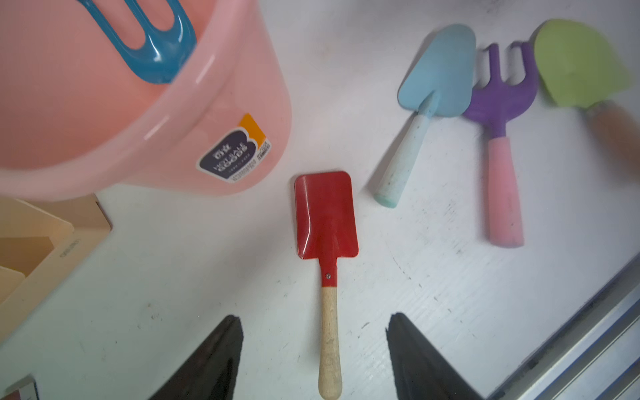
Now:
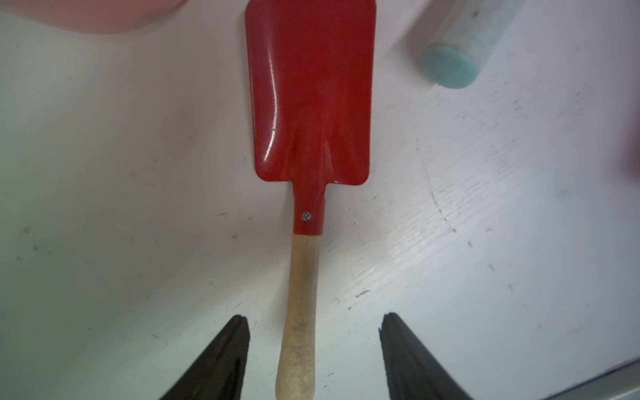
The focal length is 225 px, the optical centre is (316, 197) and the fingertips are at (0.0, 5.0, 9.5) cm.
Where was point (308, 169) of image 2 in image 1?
[326, 250]
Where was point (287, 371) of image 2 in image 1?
[325, 369]
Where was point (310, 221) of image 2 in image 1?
[330, 279]
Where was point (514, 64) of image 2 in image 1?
[418, 193]
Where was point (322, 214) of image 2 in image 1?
[336, 274]
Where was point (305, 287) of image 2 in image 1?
[330, 316]
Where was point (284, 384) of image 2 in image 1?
[324, 378]
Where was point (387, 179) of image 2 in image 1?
[369, 253]
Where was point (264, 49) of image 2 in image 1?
[303, 195]
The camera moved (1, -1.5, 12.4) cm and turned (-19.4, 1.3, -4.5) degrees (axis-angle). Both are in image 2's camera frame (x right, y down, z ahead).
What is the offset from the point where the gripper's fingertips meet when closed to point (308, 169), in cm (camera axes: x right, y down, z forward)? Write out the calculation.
Same point in image 1: (326, 250)
Lens distortion: small, but non-square pixels can throw off triangulation
Depth ≈ 13.0 cm
Right of the camera = (x - centre x) * depth / focal length = (308 - 316) * 13.0 / 225 = -0.5 cm
Down from the camera = (y - centre y) * depth / focal length = (169 - 197) * 13.0 / 225 = -1.6 cm
Offset = (right, down, depth) - fingertips = (-0.5, -1.6, 13.0) - (0.0, 5.0, 9.5) = (-0.5, -6.6, 3.5) cm
Is that point where the fingertips would close? no
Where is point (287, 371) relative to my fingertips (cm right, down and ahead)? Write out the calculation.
Same point in image 1: (325, 369)
Lens distortion: small
With the camera's turn undone = (325, 369) rotated by (19.4, -1.3, 4.5) degrees = (310, 270)
Parallax in y = 270 - 371 = -101 px
Pixels from centre = 270 - 197 = 73 px
Depth = (focal length * move down - pixels from centre * move ahead) / parallax = (225 * (-1.5) - 73 * 12.4) / (-101) = (-337.5 - 905.2) / (-101) = -1242.7 / (-101) = 12.3 cm
Right of the camera ≈ -1.5 cm
Down from the camera ≈ 8.9 cm
Offset = (right, down, depth) - fingertips = (-1.5, 8.9, 12.3) - (0.0, 5.0, 9.5) = (-1.5, 3.9, 2.8) cm
Is that point where the fingertips would close? no
